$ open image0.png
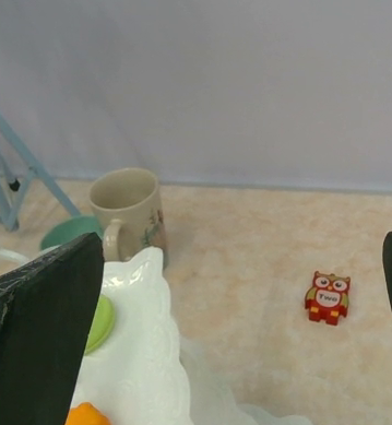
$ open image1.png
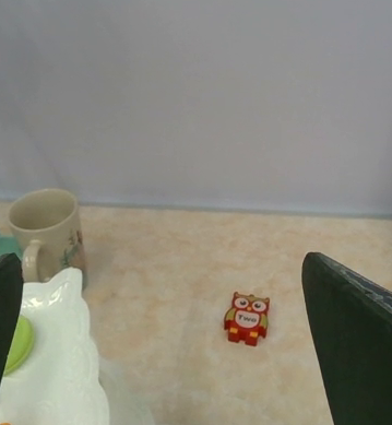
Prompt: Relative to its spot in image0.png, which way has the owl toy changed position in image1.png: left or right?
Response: left

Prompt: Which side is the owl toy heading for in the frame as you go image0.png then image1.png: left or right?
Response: left

